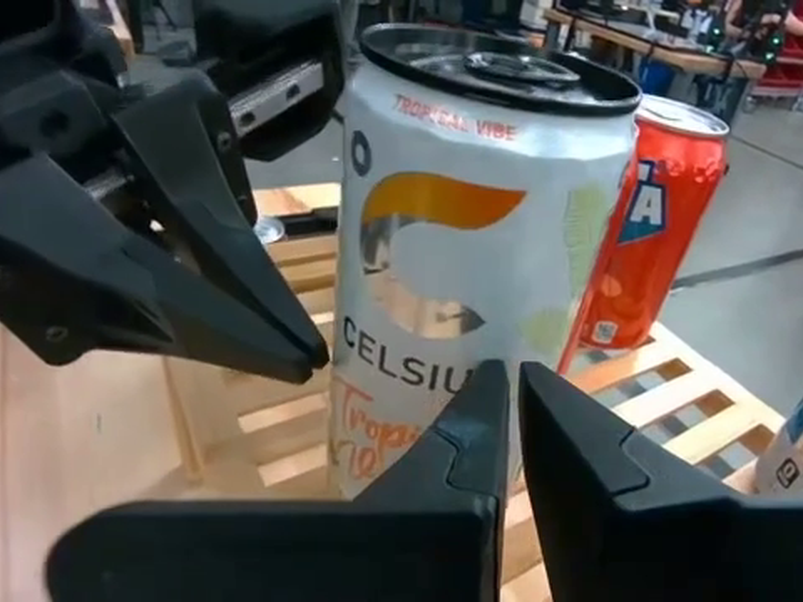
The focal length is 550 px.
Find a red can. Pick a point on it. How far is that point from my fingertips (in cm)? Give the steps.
Where the fingertips would meet: at (524, 388), depth ≈ 10.9 cm
Red can: at (681, 149), depth ≈ 23.1 cm
Ahead = object depth − fingertip depth = 23.1 − 10.9 = 12.2 cm
Right of the fingertips ≈ 7.9 cm
Down from the fingertips ≈ -8.1 cm
Total distance = √(ahead² + right² + down²) = √(12.2² + 7.9² + (-8.1)²) = 16.6 cm
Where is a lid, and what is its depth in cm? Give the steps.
Pixel: (484, 67)
Edges: (360, 41), (640, 99)
Size in the image = √((640 − 360)² + (99 − 41)²) = 286 px
True size ≈ 5.0 cm
Depth = focal length × true size ÷ size in the image = 550 × 5.0 ÷ 286 = 9.6 cm
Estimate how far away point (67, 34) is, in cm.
14.0
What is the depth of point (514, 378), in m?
0.113
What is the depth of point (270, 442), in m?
0.209
